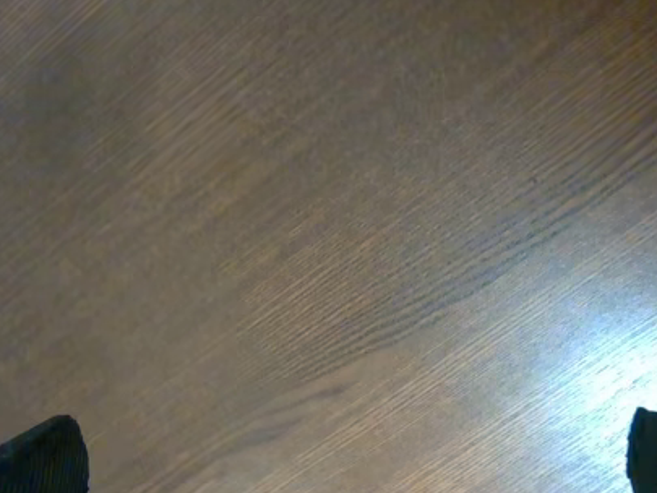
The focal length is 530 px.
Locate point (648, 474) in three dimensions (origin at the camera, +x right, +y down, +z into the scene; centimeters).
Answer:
(5.4, 3.9, 8.7)

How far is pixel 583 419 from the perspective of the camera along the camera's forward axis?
314mm

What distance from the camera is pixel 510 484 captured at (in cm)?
32.0

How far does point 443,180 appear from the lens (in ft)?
1.026

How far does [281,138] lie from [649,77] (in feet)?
0.712

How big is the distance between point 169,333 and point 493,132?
9.18 inches

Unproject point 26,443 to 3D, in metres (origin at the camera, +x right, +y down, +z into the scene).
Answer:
(-0.046, 0.030, 0.079)

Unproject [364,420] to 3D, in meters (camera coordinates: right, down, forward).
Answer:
(0.022, 0.109, 0.326)

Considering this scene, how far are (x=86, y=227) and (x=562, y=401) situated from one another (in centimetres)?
31.3

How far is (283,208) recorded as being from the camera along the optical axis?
32.2cm

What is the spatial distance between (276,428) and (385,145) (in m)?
0.188

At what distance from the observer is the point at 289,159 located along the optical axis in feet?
1.048

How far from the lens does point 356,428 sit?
1.070 feet

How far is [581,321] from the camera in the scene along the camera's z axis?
0.311m

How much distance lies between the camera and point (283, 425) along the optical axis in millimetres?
330

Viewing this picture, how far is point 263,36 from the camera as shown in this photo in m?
0.316

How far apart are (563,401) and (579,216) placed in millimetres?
112

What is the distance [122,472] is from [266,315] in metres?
0.143
